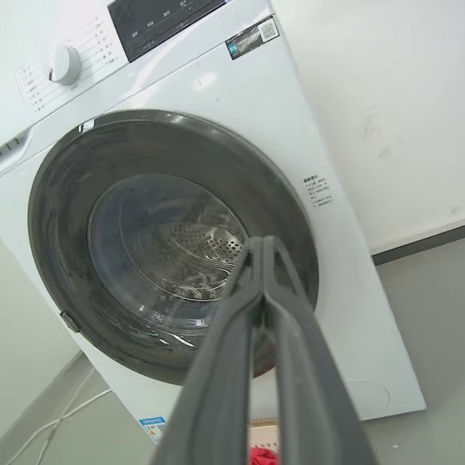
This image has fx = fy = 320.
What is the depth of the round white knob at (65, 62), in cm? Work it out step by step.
Real size ≈ 5.3 cm
Opposite edges: (62, 84), (68, 45)
Apparent size = √((68 − 62)² + (84 − 45)²) = 39 px
Depth = focal length × real size ÷ apparent size = 320 × 5.3 ÷ 39 = 43.5 cm
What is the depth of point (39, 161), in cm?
50.5
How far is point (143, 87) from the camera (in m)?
0.438
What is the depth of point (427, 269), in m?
0.980
